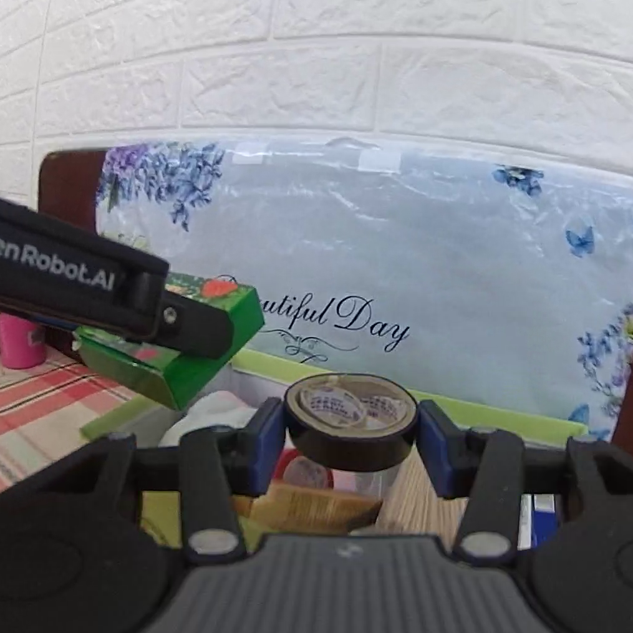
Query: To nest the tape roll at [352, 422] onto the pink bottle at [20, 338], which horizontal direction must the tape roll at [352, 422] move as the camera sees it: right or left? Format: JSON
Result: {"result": "left"}
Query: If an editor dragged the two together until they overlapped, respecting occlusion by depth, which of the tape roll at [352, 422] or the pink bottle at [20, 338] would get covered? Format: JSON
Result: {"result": "the pink bottle"}
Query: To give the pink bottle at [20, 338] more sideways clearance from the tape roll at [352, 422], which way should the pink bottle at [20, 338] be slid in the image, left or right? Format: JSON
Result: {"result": "left"}
